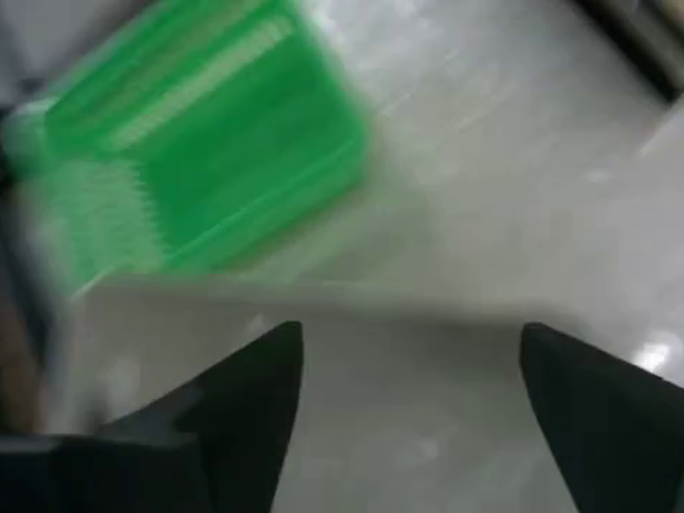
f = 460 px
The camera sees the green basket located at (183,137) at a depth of 0.284 m.
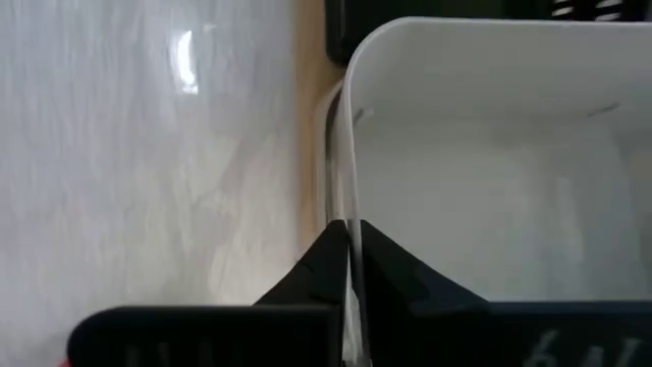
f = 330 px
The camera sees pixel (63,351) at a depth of 0.295 m.
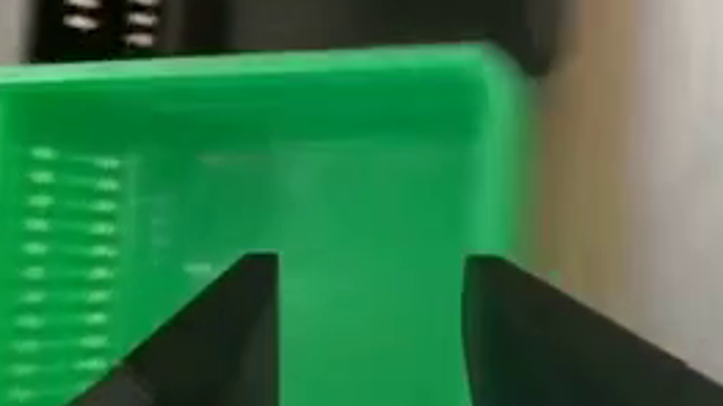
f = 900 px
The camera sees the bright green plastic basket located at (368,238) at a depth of 0.302 m.
